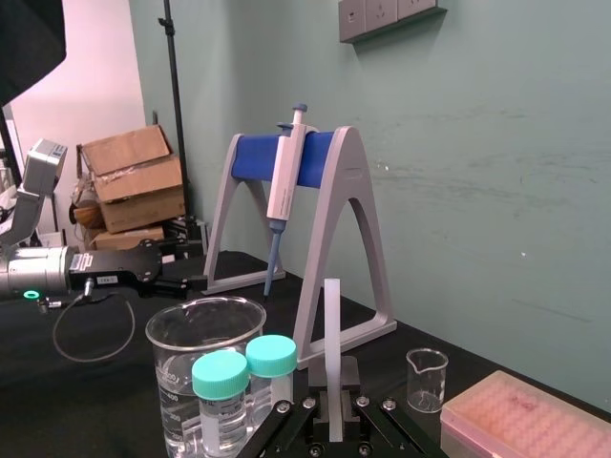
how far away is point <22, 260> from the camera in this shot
39.7 centimetres.
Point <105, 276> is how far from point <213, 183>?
129.2 centimetres.
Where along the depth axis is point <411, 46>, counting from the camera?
75.2 centimetres.
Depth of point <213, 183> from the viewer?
166.7 centimetres.
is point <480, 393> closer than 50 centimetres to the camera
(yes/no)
Yes.
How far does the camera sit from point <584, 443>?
25.6 centimetres.
